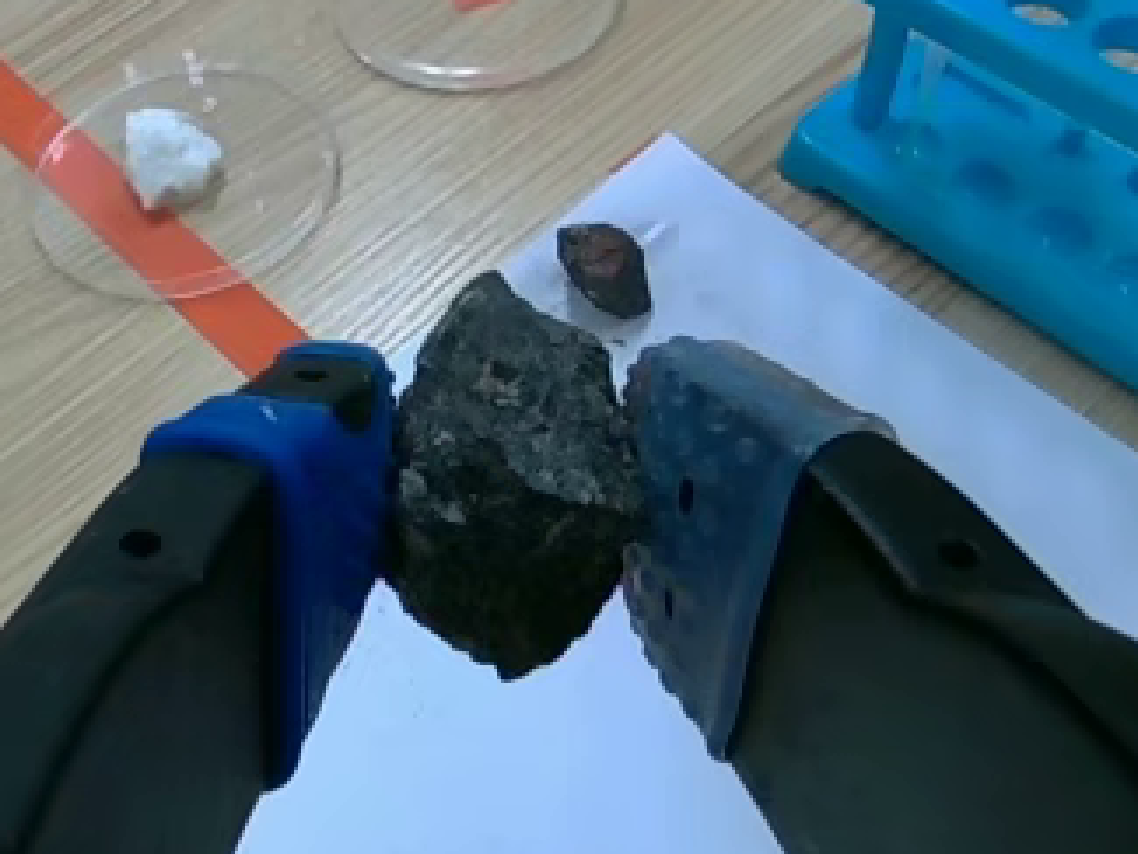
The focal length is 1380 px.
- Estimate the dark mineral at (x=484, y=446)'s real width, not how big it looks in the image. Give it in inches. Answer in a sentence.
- The dark mineral at (x=484, y=446) is approximately 0.9 inches in width.
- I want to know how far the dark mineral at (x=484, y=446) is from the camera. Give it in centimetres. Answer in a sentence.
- From the viewpoint of this photo, the dark mineral at (x=484, y=446) is 11.5 centimetres away.
